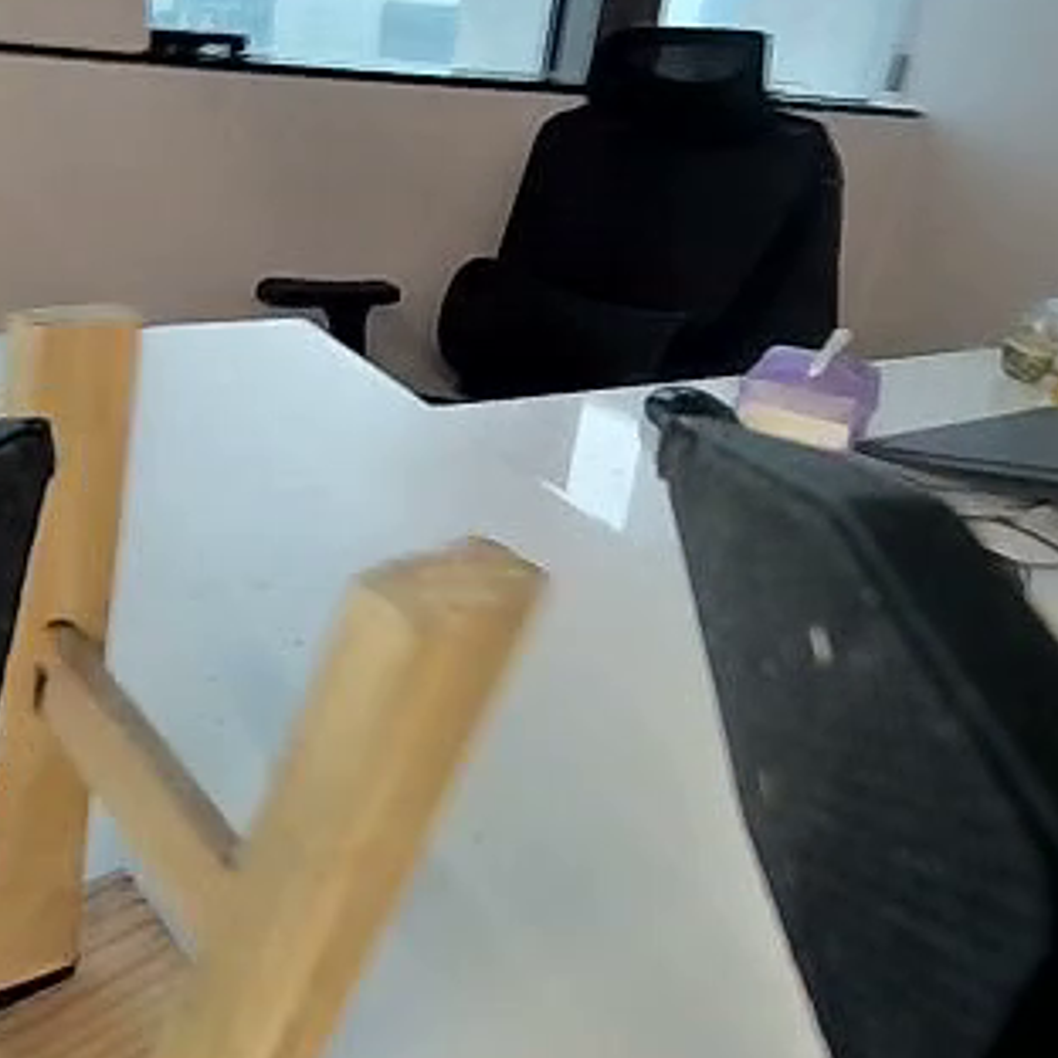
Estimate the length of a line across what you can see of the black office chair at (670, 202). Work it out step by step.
Real span ~ 51.0 cm
Edges: (510, 220), (844, 183)
Span in the image = sqrt((844 - 510)**2 + (220 - 183)**2) = 336 px
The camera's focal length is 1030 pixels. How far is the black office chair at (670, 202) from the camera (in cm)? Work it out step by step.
Depth = focal length * real span / span in the image = 1030 * 51.0 / 336 = 156.3 cm
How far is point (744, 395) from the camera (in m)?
0.897
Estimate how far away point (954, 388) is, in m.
1.084
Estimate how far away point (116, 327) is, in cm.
23.4
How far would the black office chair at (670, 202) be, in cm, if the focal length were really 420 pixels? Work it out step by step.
Depth = focal length * real span / span in the image = 420 * 51.0 / 336 = 63.8 cm
